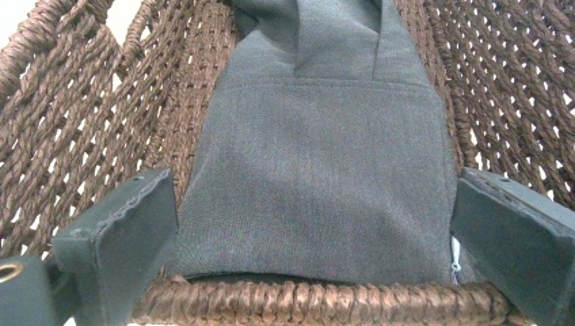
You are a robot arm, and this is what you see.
camera-to-spot at pixel [497, 265] distance (centimeters):
7.5
the spot at pixel [102, 302] z-depth (centimeters):
5.9
the spot at pixel [77, 251] z distance from camera (centimeters):
5.6
3D dist the spot at pixel [102, 302] to the spot at pixel [497, 265] (centimeters):
9.3
